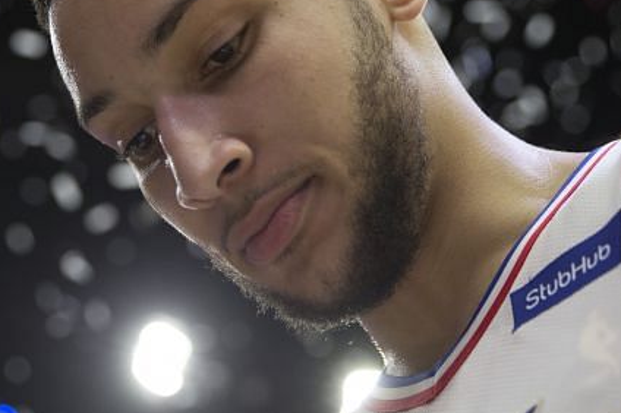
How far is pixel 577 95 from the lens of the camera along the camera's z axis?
287cm

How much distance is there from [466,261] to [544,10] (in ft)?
6.52

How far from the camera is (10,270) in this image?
3.49 m

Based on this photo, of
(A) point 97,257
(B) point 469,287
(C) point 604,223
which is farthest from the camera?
(A) point 97,257

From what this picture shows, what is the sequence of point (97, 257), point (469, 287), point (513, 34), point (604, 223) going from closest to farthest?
point (604, 223)
point (469, 287)
point (513, 34)
point (97, 257)

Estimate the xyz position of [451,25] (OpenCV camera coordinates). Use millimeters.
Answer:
(368, -470, 2854)

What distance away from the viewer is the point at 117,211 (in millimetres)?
3373

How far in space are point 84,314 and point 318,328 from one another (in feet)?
8.73

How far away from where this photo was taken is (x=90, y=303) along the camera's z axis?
3540 mm

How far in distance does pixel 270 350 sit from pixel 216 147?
8.79 ft

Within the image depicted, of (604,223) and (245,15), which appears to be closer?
(604,223)

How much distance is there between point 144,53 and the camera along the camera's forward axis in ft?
3.09

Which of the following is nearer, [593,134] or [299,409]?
[593,134]

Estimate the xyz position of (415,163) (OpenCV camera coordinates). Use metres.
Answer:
(0.09, -0.04, 0.95)

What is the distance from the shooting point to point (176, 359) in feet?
11.5

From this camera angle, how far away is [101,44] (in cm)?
96

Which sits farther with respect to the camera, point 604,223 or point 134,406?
point 134,406

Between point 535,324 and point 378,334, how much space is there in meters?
0.25

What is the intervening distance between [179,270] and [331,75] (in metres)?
2.58

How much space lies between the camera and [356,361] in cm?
345

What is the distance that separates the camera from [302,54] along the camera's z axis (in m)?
0.92

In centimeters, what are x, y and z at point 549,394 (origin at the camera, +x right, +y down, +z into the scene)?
(16, 13, 75)

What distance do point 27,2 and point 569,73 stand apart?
57.2 inches
